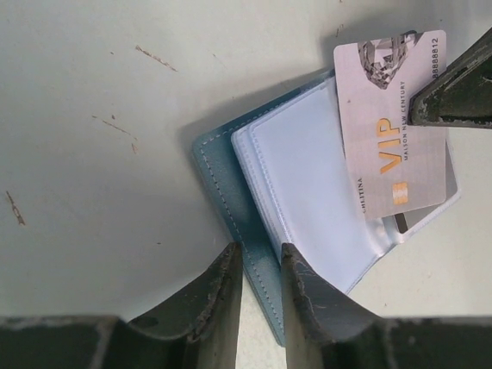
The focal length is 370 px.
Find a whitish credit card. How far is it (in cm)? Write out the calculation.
Pixel: (389, 66)
Edge pixels: (388, 38), (407, 210)
Span in pixels = sqrt((407 - 388)^2 + (210 - 38)^2) = 173 px
True span ≈ 8.5 cm
Distance from the camera = focal length * true span / span in pixels = 370 * 8.5 / 173 = 18.2 cm
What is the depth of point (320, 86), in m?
0.164
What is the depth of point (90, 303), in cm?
12.2
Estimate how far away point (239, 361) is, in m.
0.158
